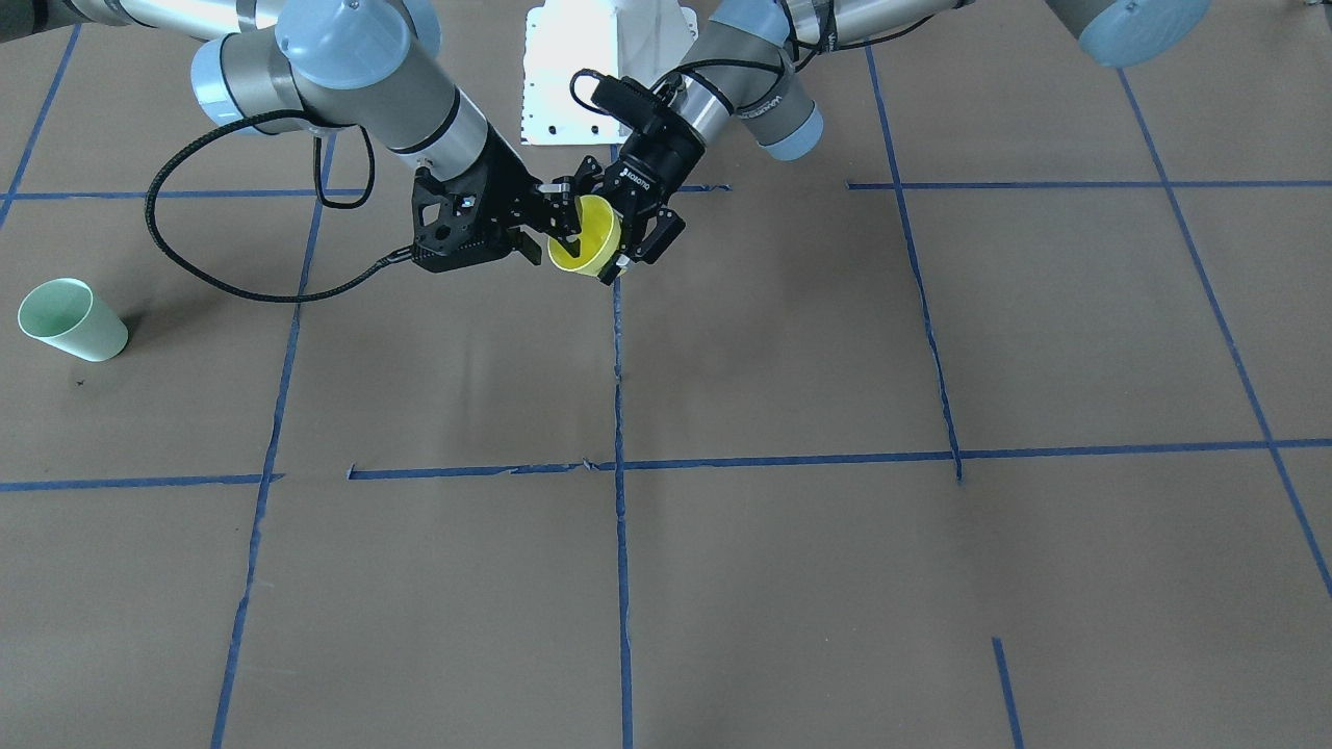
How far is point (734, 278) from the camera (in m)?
0.954
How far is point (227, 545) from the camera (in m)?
0.781
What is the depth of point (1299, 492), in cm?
85.6
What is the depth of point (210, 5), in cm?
64.8
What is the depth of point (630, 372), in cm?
88.2
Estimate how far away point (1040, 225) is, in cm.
100.8
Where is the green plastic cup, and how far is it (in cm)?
(62, 312), 83.2 cm
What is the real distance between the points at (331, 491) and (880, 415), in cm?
64.9
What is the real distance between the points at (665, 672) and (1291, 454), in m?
0.808
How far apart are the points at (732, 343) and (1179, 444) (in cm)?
55.9
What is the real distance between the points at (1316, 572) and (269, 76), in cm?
115.0
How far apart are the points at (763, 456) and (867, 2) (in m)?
0.547
